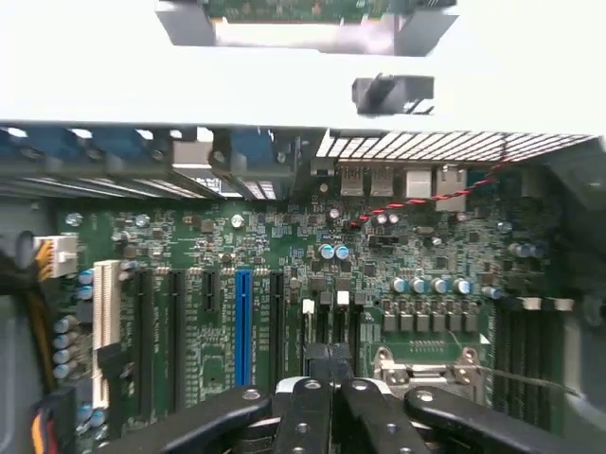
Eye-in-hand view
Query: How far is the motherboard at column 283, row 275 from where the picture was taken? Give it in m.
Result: 0.225
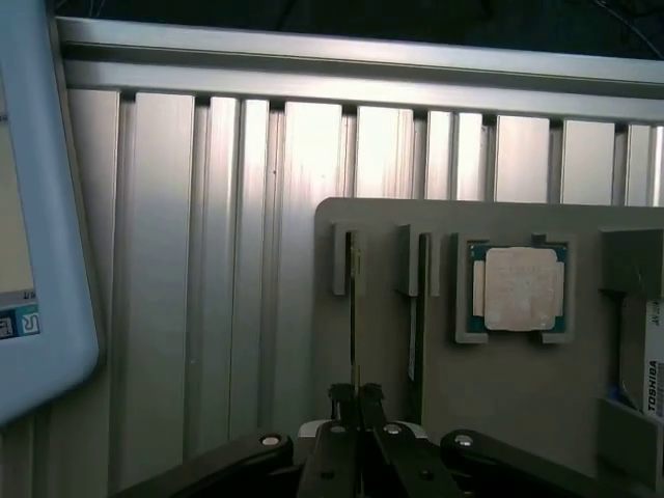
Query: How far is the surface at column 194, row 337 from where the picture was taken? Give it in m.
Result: 0.222
